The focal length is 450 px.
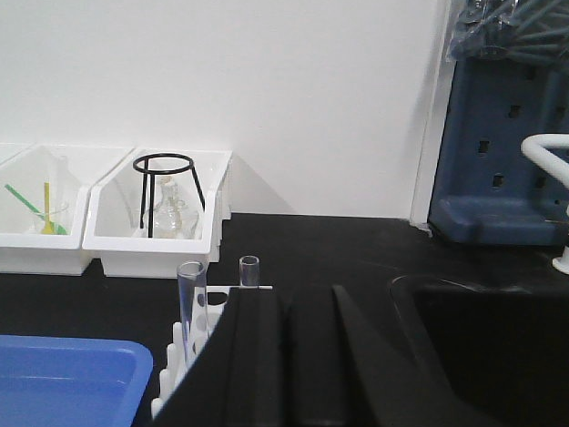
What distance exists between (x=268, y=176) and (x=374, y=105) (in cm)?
20.9

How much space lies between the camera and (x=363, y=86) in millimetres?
701

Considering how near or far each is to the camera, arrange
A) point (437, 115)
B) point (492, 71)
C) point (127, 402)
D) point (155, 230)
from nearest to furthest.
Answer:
1. point (127, 402)
2. point (155, 230)
3. point (492, 71)
4. point (437, 115)

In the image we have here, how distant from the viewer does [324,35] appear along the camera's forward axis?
67.0cm

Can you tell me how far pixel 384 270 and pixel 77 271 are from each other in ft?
1.351

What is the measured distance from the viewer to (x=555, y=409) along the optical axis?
0.642 metres

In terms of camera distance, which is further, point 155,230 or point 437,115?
point 437,115

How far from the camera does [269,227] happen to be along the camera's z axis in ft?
2.444

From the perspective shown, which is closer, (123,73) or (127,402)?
(127,402)

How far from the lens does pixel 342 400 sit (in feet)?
0.252

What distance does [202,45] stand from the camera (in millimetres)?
676

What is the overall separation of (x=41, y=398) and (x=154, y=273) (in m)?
0.204

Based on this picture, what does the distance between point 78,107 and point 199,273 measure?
547 millimetres

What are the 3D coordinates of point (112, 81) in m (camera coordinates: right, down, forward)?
(-0.267, -0.205, 0.698)

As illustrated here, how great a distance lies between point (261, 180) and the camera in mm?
768

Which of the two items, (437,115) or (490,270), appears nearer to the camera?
(490,270)

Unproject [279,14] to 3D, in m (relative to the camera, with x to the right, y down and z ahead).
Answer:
(-0.008, -0.294, 0.657)

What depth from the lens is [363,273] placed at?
2.060 feet

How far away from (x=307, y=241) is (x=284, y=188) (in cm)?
11.6

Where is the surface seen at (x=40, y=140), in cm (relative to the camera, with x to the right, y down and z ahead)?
(-39.8, -11.9, 73.8)

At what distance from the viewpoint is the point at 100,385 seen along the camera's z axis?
0.427 meters

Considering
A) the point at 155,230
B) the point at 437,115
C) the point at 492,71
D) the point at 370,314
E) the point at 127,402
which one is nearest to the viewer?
the point at 127,402

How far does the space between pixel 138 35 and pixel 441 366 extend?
601 mm
